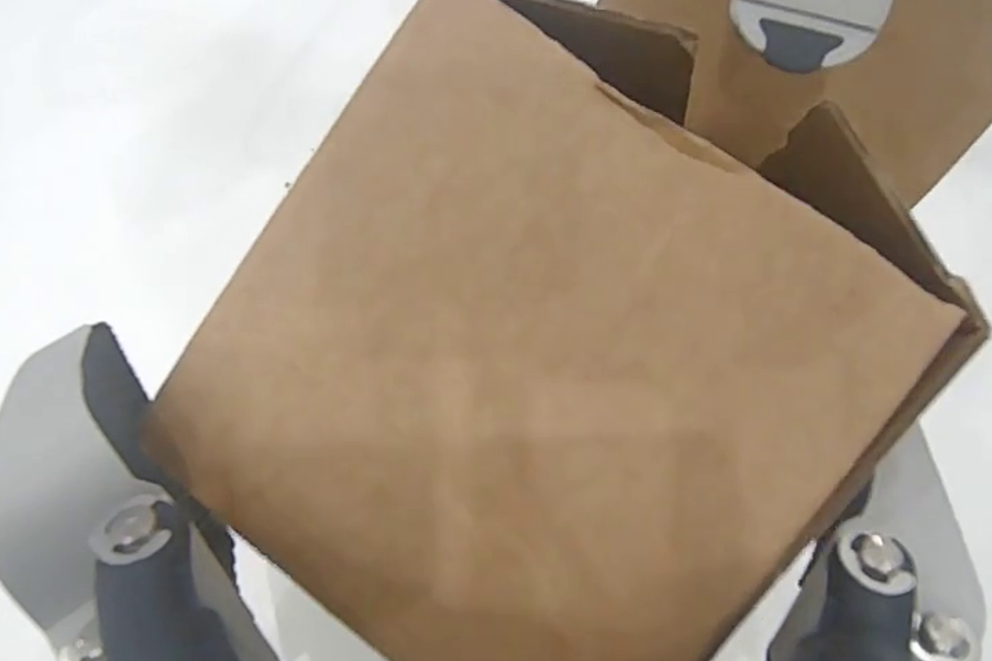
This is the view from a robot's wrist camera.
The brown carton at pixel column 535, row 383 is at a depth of 8 centimetres.
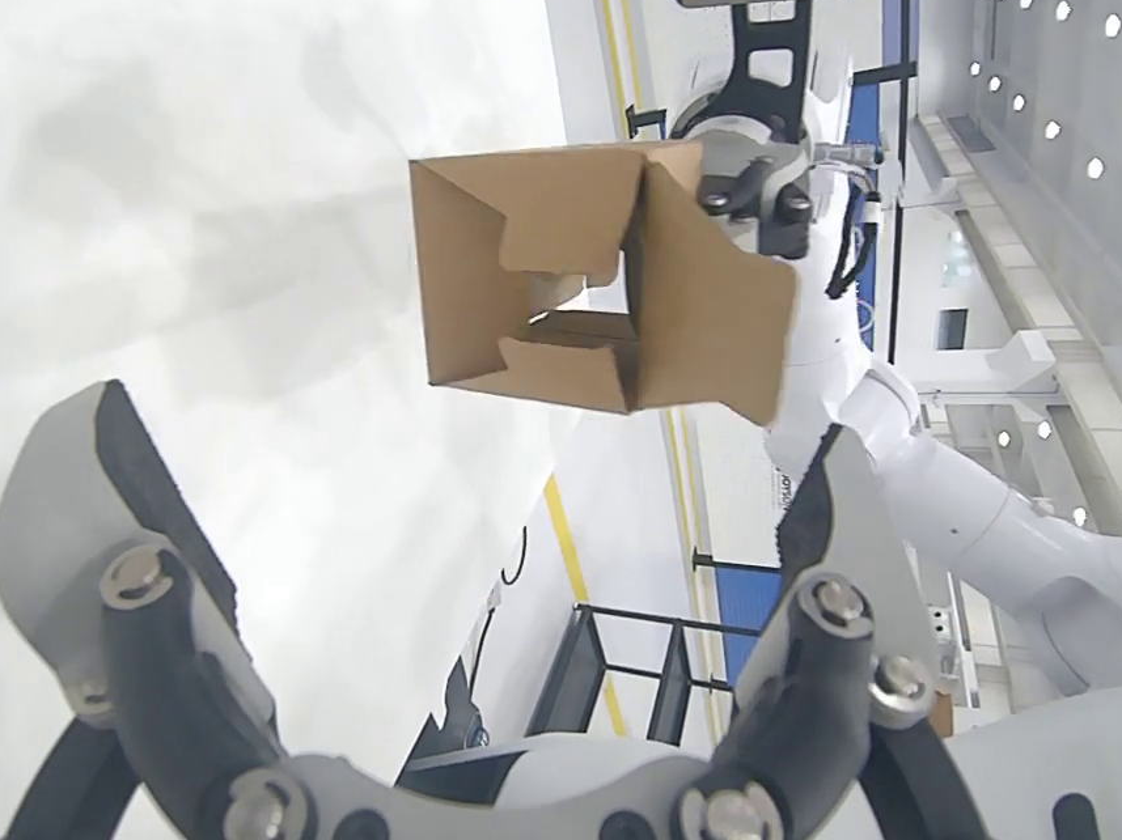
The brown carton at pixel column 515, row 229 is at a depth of 19 centimetres.
